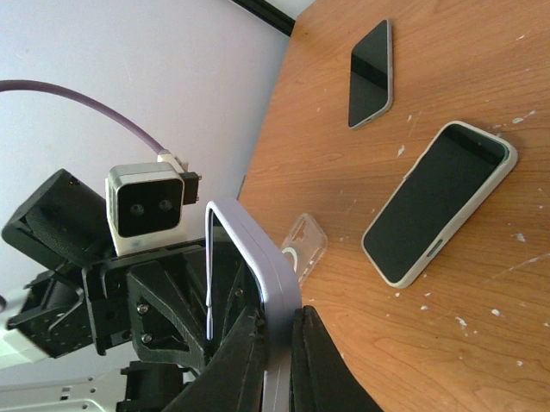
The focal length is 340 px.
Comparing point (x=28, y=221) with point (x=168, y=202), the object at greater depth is point (x=28, y=221).
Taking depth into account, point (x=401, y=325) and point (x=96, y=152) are 63.4 cm apart.
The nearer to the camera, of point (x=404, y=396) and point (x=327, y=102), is point (x=404, y=396).
